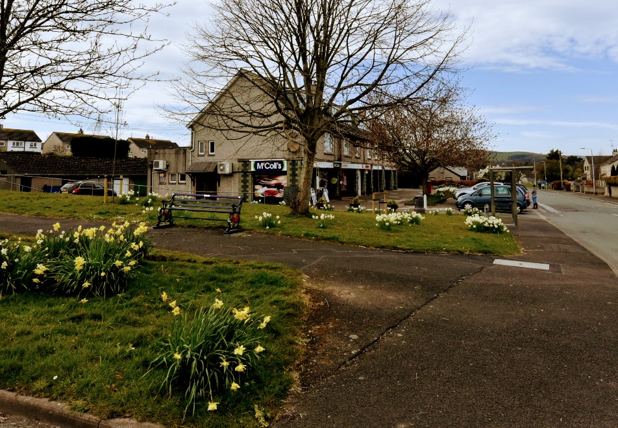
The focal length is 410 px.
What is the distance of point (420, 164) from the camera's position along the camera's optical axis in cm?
3375

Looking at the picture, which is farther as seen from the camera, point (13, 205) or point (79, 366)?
point (13, 205)

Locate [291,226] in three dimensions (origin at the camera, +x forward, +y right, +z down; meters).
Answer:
(12.52, -0.53, 0.40)

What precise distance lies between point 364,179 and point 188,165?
18993 mm

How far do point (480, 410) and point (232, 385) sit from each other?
77.7 inches

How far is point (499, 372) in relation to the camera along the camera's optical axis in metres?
3.86

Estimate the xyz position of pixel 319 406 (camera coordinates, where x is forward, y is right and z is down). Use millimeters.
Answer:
(3303, 87, 1572)

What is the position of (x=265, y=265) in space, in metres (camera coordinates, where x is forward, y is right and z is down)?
(7.62, -0.82, 0.96)

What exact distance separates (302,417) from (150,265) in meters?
4.59

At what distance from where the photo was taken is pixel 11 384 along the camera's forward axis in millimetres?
3449

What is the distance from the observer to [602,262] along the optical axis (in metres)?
9.78

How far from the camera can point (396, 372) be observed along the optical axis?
385cm

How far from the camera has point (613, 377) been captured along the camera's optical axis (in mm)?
3799

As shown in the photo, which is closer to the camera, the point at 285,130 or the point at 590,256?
the point at 590,256

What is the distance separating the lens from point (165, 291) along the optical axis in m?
5.55

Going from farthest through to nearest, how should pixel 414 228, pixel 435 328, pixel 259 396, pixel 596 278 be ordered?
pixel 414 228, pixel 596 278, pixel 435 328, pixel 259 396

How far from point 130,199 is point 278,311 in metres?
14.7

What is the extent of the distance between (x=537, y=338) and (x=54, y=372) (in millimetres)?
5018

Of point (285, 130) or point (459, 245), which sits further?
point (285, 130)

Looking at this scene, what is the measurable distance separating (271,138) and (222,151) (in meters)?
19.4

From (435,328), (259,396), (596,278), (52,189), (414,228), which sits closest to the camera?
(259,396)

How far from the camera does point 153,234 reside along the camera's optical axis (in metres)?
10.8

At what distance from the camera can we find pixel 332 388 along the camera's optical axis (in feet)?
11.7
